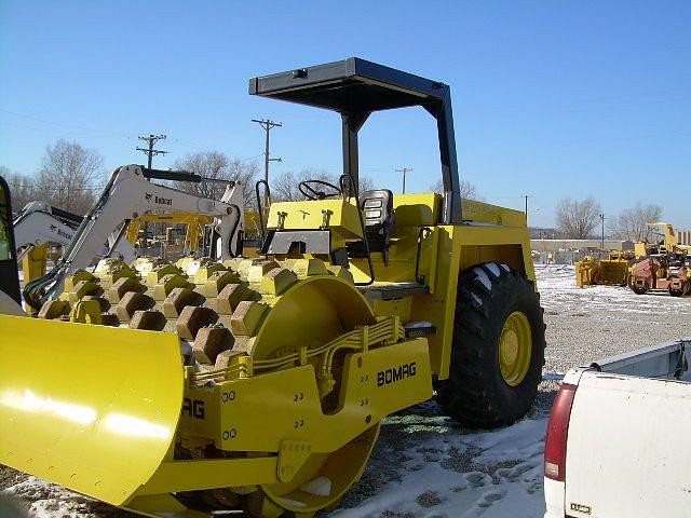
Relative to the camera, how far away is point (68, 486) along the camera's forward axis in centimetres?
296

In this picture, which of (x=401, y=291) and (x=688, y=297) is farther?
(x=688, y=297)

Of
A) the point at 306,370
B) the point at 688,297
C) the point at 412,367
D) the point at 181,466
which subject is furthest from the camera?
the point at 688,297

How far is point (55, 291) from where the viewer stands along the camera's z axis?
6.88 meters

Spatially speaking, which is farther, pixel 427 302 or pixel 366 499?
pixel 427 302

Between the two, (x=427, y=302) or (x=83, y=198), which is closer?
(x=427, y=302)

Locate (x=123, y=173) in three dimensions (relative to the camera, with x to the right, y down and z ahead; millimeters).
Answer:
(-2617, -1012, 8023)

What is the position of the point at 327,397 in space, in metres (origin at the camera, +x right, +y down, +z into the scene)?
(-0.11, 0.83, 4.08)

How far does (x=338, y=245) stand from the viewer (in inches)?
193

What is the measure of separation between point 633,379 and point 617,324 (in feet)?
40.8

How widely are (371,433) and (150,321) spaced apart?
1517 millimetres

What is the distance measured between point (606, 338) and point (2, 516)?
404 inches

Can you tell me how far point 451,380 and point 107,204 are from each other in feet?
15.3

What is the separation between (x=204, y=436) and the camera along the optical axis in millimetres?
3197

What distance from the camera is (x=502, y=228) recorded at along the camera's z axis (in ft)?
20.0

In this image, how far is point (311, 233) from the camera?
4.91 m

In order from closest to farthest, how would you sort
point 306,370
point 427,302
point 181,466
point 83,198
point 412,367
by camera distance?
point 181,466 → point 306,370 → point 412,367 → point 427,302 → point 83,198

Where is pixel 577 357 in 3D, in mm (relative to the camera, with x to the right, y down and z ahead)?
(3288, 1402, 9656)

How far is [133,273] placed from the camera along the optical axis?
177 inches

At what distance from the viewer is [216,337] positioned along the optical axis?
3.37 m

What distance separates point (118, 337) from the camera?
3.25 meters

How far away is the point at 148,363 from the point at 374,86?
3.02 meters

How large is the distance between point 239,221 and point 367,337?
7126mm
